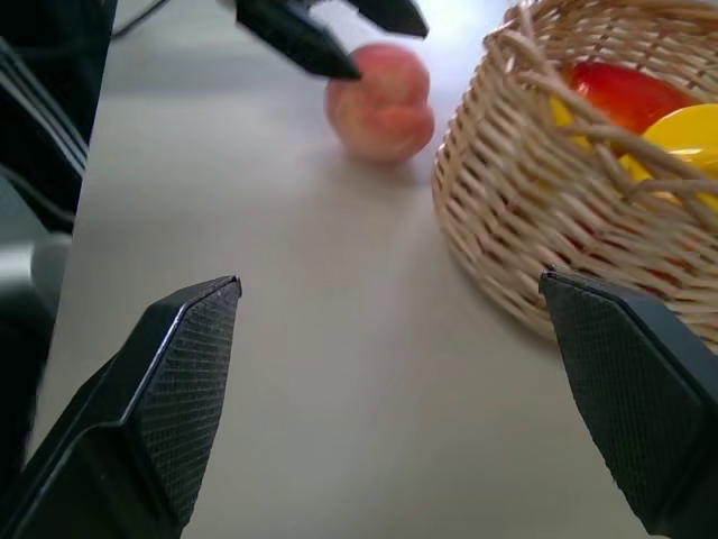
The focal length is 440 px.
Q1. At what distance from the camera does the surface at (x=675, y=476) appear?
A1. About 2.4 inches

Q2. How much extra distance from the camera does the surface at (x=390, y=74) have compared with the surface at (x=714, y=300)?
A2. About 3.5 inches

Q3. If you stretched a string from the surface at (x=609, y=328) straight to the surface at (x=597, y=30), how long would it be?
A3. About 10.1 inches

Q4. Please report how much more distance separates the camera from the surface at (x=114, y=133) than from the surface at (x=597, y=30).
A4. About 1.6 inches

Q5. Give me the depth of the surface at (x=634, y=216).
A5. About 6.0 inches

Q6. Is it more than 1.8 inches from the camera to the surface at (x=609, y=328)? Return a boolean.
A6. True

